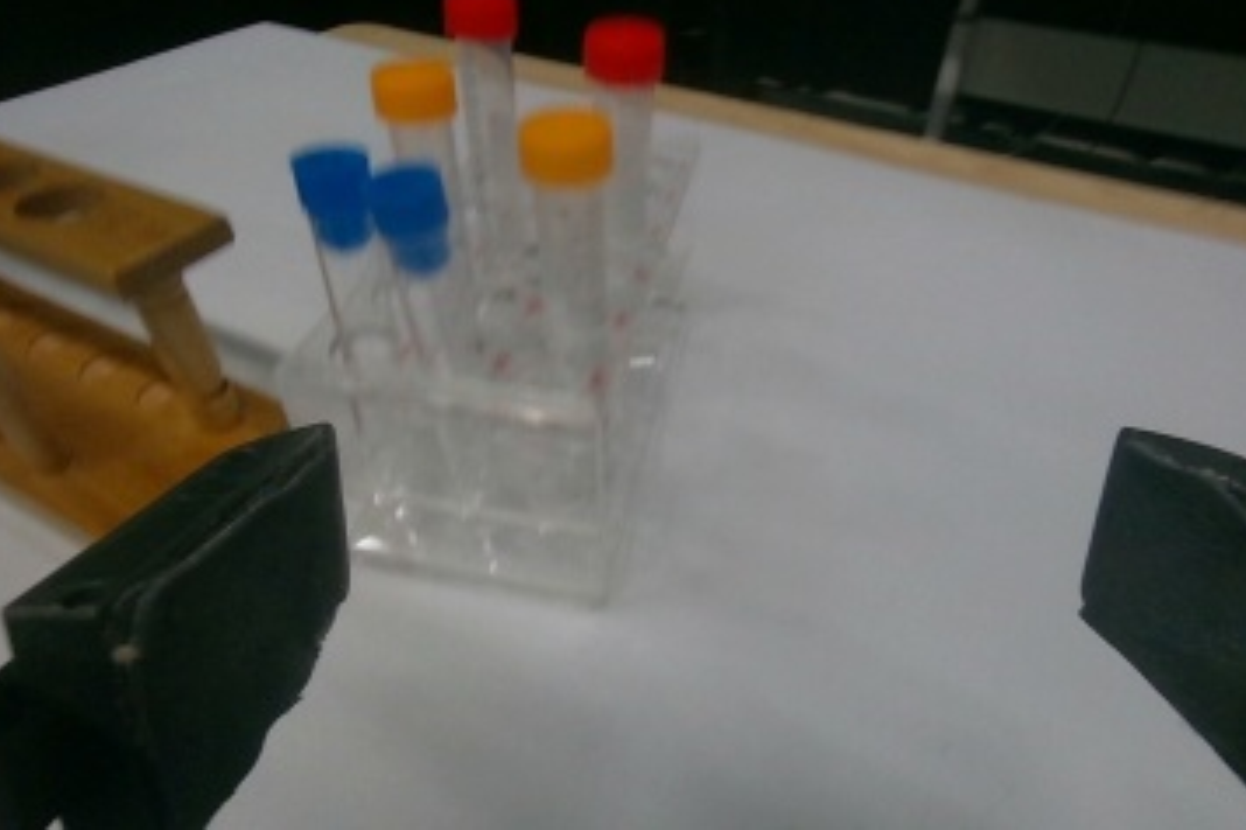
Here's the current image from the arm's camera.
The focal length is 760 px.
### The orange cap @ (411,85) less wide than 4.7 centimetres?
Yes.

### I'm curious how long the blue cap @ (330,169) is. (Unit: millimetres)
Probably 20 millimetres.

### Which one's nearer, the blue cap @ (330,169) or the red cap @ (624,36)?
The blue cap is in front.

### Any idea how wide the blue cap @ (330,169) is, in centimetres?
Somewhere near 1.3 centimetres.

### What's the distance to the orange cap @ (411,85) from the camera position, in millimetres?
Roughly 185 millimetres.

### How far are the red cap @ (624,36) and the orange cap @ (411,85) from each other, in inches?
Roughly 2.2 inches in a straight line.

